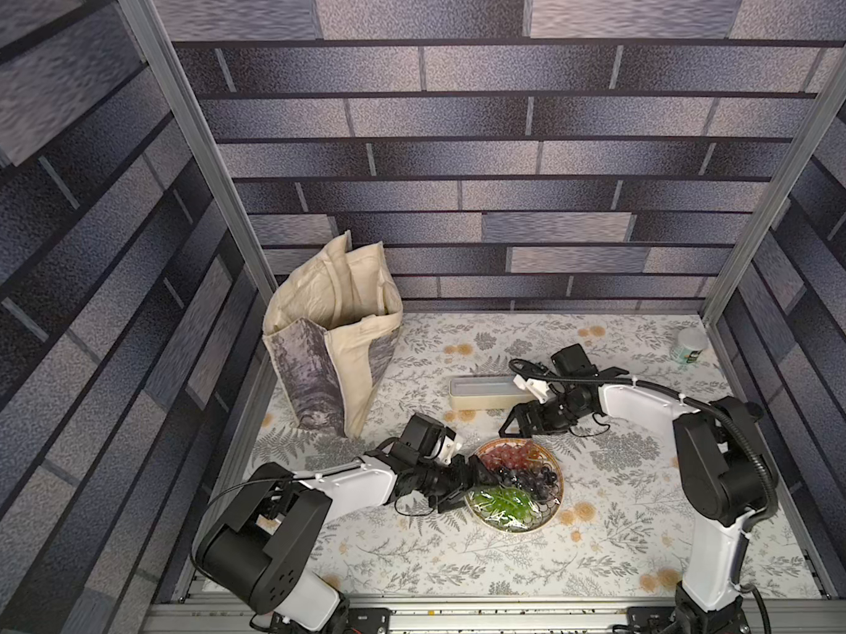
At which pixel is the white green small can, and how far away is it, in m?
(691, 342), 1.085 m
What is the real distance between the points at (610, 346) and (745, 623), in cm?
63.8
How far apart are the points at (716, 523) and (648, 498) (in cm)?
39.2
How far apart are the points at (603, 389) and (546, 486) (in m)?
0.274
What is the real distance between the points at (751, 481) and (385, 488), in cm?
47.3
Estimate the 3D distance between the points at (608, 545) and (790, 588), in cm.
32.2
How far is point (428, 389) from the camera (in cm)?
108.1
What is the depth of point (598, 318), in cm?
123.2
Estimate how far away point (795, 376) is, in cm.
93.8
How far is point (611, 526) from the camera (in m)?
0.873
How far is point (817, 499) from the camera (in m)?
0.885
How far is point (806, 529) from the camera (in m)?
0.916
